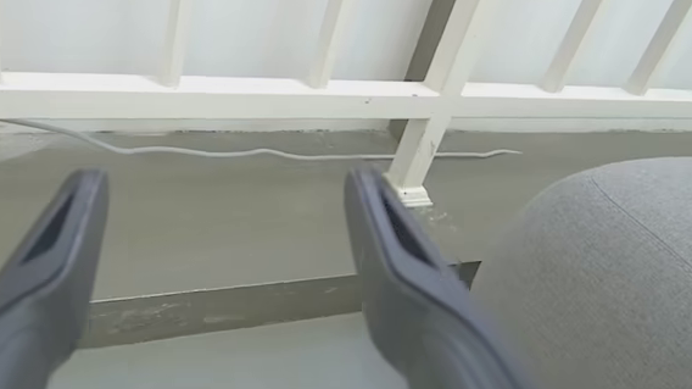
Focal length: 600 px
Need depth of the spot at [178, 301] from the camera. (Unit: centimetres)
around 65.4 cm

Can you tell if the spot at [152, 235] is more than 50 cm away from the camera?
yes

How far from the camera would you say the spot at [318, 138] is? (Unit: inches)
around 40.4 in

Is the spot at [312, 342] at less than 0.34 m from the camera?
no

